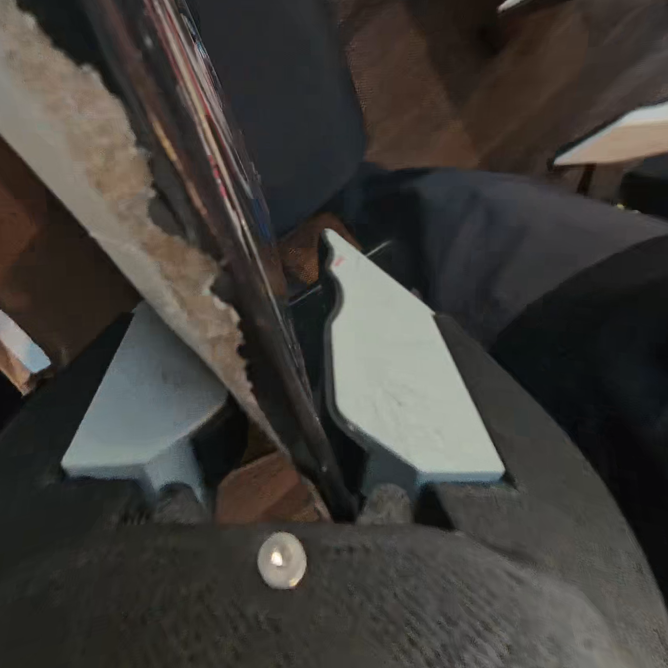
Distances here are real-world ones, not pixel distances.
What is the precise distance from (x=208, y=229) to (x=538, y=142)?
1.46 m

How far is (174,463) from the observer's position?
0.220 ft

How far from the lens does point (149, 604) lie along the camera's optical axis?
1.94 inches

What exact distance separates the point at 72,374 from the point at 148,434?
0.073 ft

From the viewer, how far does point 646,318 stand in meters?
0.28

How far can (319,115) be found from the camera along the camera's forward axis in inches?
18.46

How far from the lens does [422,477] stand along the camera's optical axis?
0.07 metres

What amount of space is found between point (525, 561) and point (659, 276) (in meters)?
0.30

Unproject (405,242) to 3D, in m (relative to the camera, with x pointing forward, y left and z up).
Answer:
(0.424, -0.068, 0.099)

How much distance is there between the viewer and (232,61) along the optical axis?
395mm

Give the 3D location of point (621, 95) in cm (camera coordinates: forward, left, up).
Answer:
(128.9, -86.7, 75.1)

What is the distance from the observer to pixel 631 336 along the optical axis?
0.28 meters

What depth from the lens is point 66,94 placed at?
4.1cm

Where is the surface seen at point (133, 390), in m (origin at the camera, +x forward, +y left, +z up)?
(0.074, 0.038, -0.010)

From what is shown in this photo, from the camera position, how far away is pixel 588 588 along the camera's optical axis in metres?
0.06

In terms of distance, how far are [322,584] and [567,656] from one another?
0.084 feet

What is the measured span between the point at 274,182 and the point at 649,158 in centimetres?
160.5
